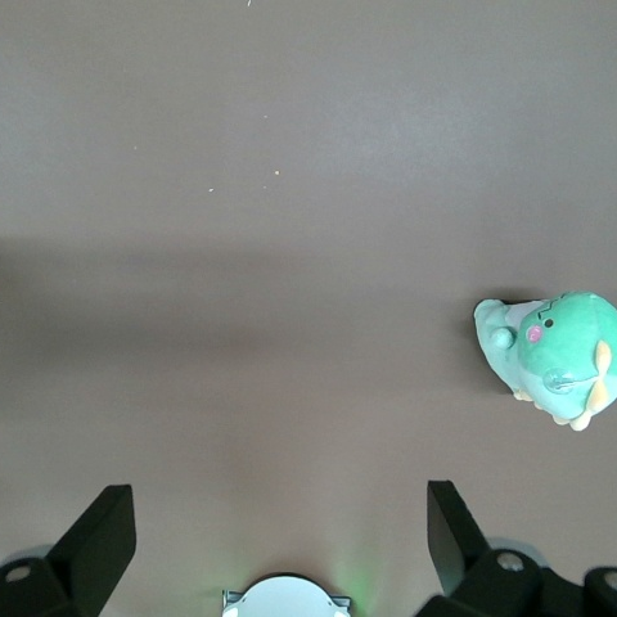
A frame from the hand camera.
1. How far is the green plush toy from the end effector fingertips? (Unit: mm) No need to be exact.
375mm
